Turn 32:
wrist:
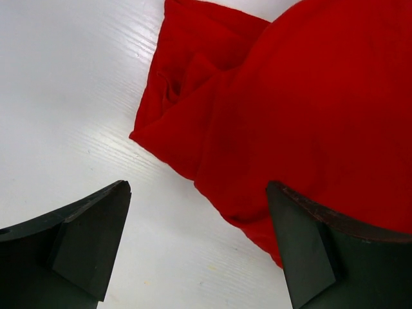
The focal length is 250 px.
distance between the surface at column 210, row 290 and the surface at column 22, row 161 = 21.9 centimeters
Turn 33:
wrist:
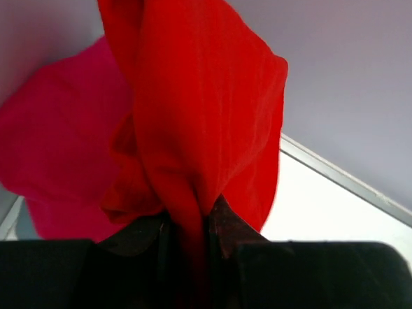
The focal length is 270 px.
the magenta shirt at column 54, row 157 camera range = 22.9 centimeters
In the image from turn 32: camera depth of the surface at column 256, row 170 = 17.9 centimeters
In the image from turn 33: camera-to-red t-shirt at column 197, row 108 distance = 10.0 centimeters
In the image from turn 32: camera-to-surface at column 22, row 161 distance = 22.6 centimeters
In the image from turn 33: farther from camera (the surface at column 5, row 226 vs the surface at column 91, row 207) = the surface at column 5, row 226
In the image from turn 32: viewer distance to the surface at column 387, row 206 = 19.1 centimeters
